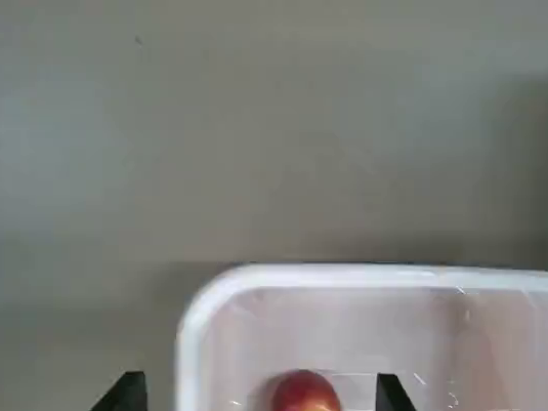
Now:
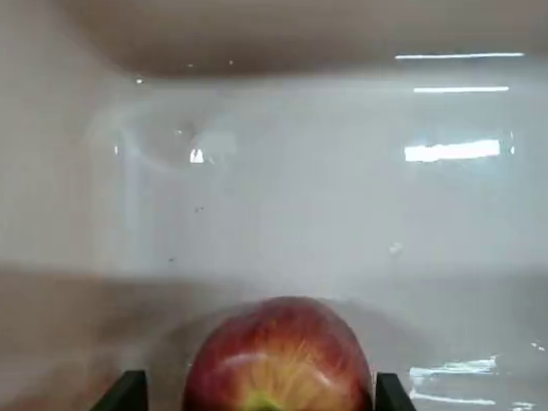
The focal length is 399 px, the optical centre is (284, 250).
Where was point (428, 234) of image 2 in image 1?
[358, 342]
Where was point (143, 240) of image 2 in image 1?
[233, 345]
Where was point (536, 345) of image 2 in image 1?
hidden
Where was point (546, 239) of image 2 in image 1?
[404, 343]
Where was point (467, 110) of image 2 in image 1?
[376, 292]
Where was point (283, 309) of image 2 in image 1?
[306, 383]
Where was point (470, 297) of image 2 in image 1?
[374, 367]
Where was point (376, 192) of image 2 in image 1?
[338, 325]
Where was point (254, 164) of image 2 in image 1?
[287, 313]
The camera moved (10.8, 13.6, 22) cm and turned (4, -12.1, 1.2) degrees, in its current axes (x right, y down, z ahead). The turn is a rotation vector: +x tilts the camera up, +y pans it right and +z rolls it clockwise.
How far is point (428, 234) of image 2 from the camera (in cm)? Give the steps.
In image 1: (358, 342)
Lens distortion: small
With the camera's turn undone = (358, 342) rotated by (-4, 12.1, -1.2) degrees = (455, 377)
Parallax in y = 377 - 234 = 143 px
Pixels from centre = 377 - 250 = 127 px
Depth = (focal length * move down - pixels from centre * move ahead) / parallax = (399 * 13.6 - 127 * 22) / 143 = (5426.4 - 2794) / 143 = 2632.4 / 143 = 18.4 cm
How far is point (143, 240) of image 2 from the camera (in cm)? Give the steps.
In image 1: (233, 345)
Lens distortion: small
With the camera's turn undone = (233, 345) rotated by (-4, 12.1, -1.2) degrees = (320, 375)
Parallax in x = 320 - 143 = 177 px
Pixels from centre = 320 - 284 = 36 px
Depth = (focal length * move right - pixels from centre * move ahead) / parallax = (399 * 10.8 - 36 * 22) / 177 = (4309.2 - 792) / 177 = 3517.2 / 177 = 19.9 cm
